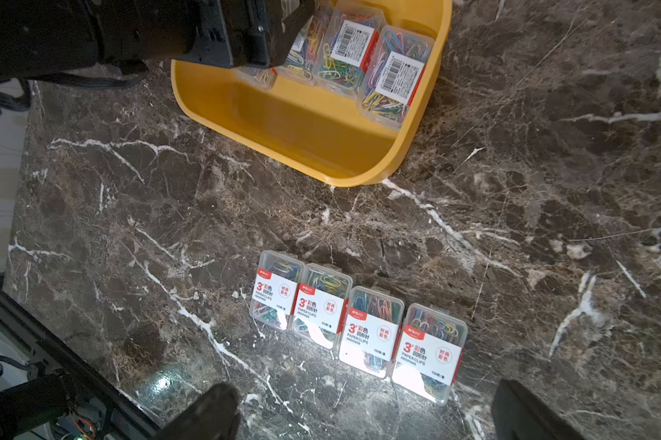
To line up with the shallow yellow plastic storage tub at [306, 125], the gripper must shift left.
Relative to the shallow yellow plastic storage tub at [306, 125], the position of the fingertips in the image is lower.
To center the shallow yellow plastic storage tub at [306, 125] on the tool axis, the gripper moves 6.5 centimetres to the left and 6.2 centimetres up.
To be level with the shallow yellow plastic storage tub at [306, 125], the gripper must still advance 24.4 centimetres.
